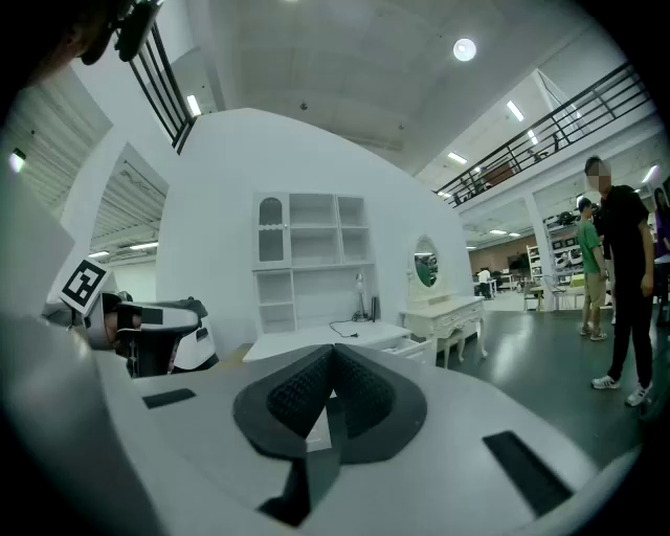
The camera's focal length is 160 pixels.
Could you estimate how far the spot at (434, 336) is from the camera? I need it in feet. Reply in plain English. Close to 3.9 ft.
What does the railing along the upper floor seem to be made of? Dark-painted metal, it seems.
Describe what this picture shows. A wide-angle view over a gripper's dark jaws shows a large indoor space with a white desk and shelves, a white dressing table with an oval mirror, and people standing on the right.
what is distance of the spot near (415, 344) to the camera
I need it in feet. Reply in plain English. 2.7 ft, roughly.
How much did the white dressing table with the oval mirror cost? The photo can't show what the dressing table cost, so I can't tell.
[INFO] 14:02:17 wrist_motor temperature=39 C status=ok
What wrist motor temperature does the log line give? 39 C
